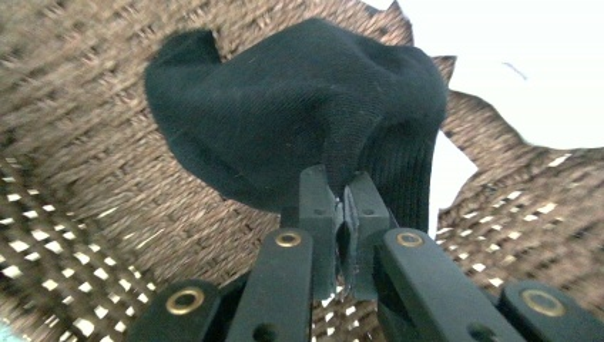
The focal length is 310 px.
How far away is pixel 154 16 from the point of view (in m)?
0.146

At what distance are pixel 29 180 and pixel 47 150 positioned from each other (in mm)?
17

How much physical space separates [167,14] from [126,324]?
0.482 feet

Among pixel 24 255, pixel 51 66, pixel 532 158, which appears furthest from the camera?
pixel 532 158

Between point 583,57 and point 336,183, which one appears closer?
point 336,183

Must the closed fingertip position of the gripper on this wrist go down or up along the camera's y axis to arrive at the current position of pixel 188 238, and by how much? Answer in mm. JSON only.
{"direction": "down", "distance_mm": 31}

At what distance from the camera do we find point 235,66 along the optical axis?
133mm

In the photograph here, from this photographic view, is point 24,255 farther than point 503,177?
No

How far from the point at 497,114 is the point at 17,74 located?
246mm

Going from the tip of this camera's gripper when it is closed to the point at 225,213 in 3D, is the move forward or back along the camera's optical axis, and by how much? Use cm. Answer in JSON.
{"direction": "forward", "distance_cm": 6.0}

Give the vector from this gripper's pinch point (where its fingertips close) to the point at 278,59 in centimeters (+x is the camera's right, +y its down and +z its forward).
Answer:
(-1.9, -5.3, 1.1)

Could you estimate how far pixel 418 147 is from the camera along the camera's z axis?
0.423ft

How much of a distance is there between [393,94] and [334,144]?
0.027m

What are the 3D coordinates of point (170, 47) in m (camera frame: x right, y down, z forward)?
(-0.062, -0.058, 0.145)

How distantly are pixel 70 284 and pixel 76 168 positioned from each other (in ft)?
0.197

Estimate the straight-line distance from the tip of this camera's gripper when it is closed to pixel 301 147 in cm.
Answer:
2.8

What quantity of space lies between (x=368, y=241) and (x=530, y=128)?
0.137 metres

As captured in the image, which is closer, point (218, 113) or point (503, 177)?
point (218, 113)

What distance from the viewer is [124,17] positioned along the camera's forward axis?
145 millimetres

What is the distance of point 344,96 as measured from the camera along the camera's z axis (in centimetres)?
10.6

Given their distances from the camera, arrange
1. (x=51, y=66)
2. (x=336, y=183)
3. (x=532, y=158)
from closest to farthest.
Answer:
(x=336, y=183) < (x=51, y=66) < (x=532, y=158)

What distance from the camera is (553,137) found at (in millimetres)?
154

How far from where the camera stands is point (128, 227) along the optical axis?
17.1cm

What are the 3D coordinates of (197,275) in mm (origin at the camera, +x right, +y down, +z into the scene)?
(-62, 62, 182)

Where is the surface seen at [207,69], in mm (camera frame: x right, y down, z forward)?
(-43, -47, 141)

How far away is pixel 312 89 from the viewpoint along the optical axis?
0.110 m

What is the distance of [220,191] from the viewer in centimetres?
16.7
